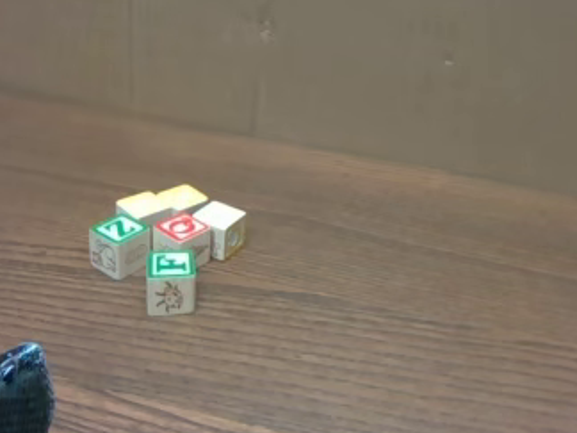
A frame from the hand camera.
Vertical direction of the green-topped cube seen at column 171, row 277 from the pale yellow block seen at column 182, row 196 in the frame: down
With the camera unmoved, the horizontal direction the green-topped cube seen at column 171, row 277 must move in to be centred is right.
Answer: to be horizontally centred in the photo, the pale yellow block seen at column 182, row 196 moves right.
